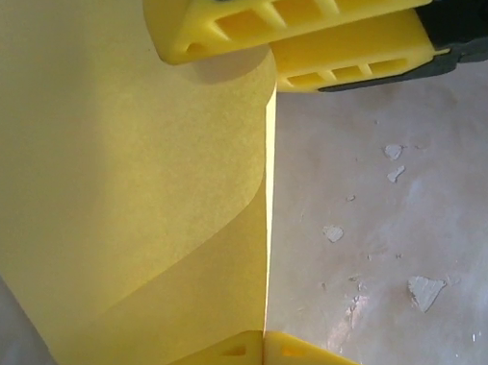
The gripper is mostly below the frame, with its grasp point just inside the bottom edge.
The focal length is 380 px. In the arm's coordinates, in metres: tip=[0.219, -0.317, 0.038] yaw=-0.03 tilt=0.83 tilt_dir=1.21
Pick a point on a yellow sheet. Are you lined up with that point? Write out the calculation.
Yellow sheet: at (115, 186)
Spot straight below the gripper: (235, 348)
Gap right in the picture ≈ -0.040 m
Gap up in the picture ≈ 0.047 m
Picture right, in the arm's axes = (cos(yaw), sin(yaw)) = (cos(-0.03), sin(-0.03)) = (1.000, -0.030)
Picture up, in the arm's axes = (-sin(yaw), cos(yaw)) = (0.030, 1.000)
Move = gap right × picture right + gap up × picture up = -0.040 × (1.000, -0.030) + 0.047 × (0.030, 1.000) = (-0.039, 0.048) m
New position = tip + move = (0.219, -0.317) + (-0.039, 0.048) = (0.180, -0.269) m
Length of the move = √((-0.039)² + 0.048²) = 0.062 m
Lined up (within 0.02 m)? 0.062 ≥ 0.02, so no
